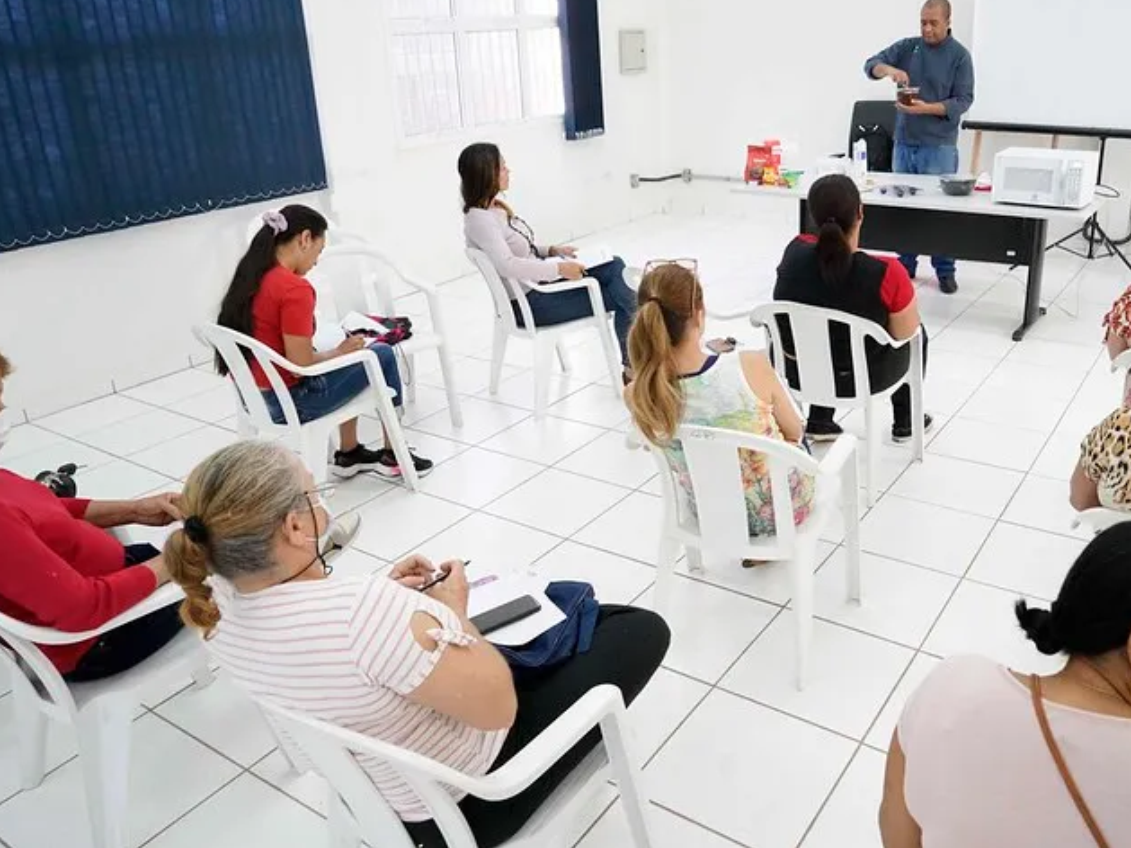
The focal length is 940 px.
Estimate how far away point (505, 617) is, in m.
1.771
